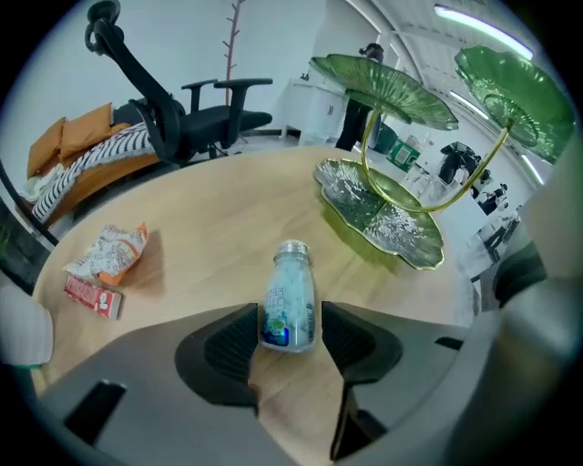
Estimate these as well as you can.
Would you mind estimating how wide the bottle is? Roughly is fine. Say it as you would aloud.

Four centimetres

